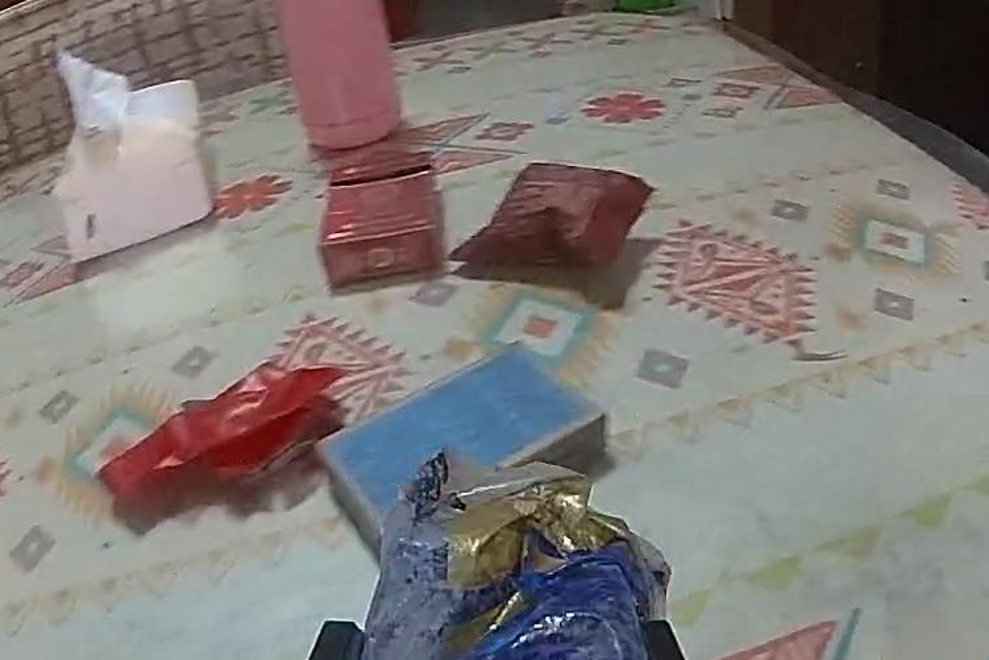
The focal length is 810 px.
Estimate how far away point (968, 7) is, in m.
1.26
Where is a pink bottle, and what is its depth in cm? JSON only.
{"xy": [331, 19], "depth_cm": 44.2}
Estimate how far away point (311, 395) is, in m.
0.28
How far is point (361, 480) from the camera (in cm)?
26.1
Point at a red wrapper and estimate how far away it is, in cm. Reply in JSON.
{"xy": [219, 440], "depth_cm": 28.1}
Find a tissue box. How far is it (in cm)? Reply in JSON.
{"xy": [133, 170], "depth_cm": 42.0}
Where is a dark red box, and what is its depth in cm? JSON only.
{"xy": [378, 224], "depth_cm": 37.5}
